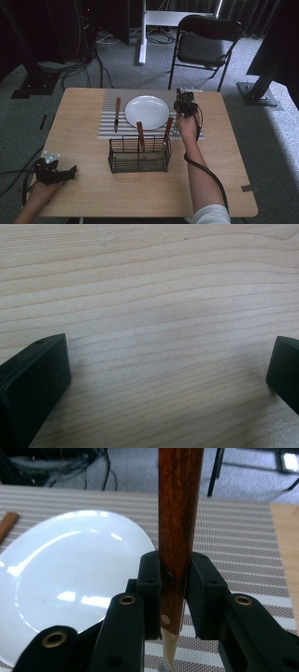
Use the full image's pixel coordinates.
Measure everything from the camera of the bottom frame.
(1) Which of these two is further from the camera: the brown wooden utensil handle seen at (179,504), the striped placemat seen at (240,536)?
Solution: striped placemat
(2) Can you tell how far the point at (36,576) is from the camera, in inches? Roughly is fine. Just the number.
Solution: 10
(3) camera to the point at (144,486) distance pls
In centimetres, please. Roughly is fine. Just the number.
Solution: 125
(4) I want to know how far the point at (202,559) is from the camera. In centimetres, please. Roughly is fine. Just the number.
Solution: 9
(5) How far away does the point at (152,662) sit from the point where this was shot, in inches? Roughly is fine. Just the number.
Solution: 8
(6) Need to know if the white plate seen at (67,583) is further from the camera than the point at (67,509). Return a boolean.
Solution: false
